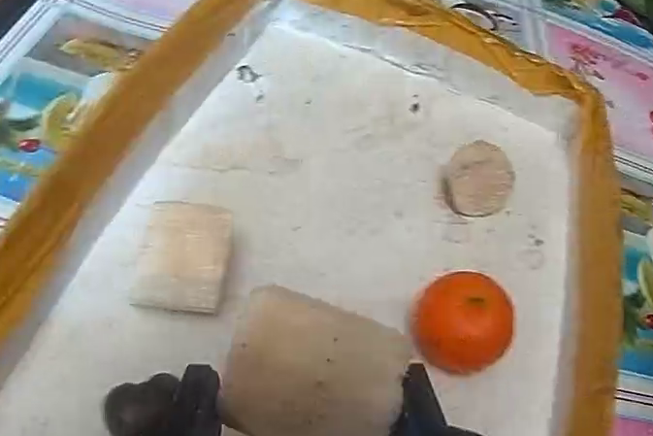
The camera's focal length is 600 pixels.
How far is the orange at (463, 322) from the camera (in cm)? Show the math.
Real span ≈ 3.5 cm
Opposite edges: (440, 276), (486, 368)
Span in pixels = √((486 - 440)² + (368 - 276)²) = 103 px
Distance from the camera = focal length · real span / span in pixels = 600 · 3.5 / 103 = 20.4 cm
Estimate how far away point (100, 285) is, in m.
0.202
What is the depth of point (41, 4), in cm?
29.5
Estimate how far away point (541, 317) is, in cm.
22.7
